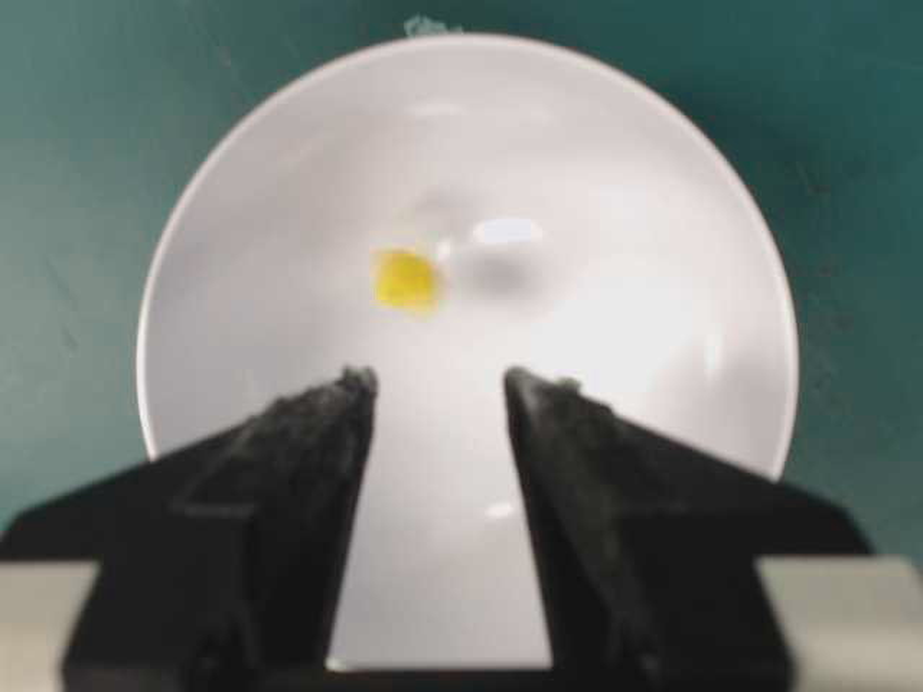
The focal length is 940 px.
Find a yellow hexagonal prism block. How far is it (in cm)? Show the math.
Position in the image: (404, 280)
Endpoints: (377, 276), (438, 284)
Apparent size = √((438 - 377)² + (284 - 276)²) = 62 px
Real size ≈ 1.8 cm
Depth = focal length · real size / apparent size = 940 · 1.8 / 62 = 27.3 cm
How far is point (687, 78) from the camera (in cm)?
27.1
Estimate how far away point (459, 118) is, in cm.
26.1
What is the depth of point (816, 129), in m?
0.27
